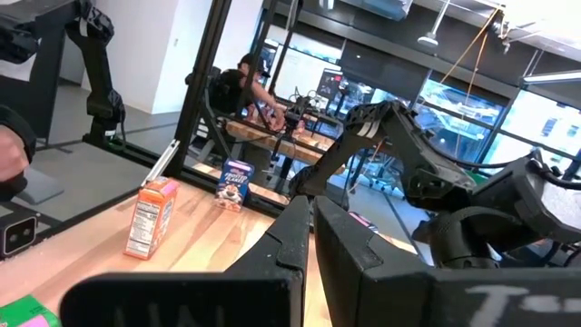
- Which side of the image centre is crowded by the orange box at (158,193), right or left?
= left
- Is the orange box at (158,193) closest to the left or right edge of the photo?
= left
